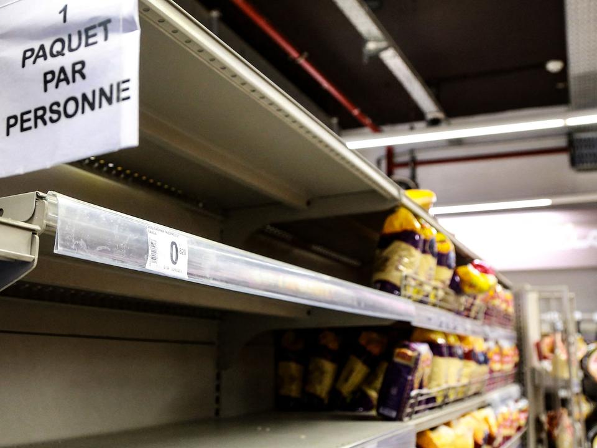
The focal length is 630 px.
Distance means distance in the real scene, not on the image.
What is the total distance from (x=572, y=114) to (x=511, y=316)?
164 cm

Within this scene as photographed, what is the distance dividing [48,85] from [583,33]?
4882 millimetres

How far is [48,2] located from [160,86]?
0.42 metres

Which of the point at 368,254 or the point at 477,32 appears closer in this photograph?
the point at 368,254

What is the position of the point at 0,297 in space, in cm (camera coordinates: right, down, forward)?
(-64, 16, 137)

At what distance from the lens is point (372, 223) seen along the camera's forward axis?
257 centimetres

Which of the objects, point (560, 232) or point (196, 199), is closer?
point (196, 199)

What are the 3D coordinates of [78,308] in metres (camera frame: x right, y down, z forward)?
(-0.54, 0.21, 1.57)

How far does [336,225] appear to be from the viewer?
2.49 m

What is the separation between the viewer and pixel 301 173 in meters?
1.95

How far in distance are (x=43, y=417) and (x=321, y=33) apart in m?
4.65

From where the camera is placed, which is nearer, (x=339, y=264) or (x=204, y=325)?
(x=204, y=325)

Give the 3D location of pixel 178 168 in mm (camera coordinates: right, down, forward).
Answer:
(-339, -158, 1789)

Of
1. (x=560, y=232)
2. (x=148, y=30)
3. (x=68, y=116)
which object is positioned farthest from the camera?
(x=560, y=232)

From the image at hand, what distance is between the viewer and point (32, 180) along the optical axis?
145 centimetres

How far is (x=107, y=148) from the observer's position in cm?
77

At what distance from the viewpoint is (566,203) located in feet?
23.1

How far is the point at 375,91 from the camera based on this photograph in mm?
6641

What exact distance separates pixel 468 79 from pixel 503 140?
1564mm

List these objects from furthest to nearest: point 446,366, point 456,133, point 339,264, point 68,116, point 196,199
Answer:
point 456,133
point 339,264
point 446,366
point 196,199
point 68,116

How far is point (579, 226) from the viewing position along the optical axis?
7177 mm

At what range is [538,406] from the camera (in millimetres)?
4907

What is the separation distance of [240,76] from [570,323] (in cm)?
407
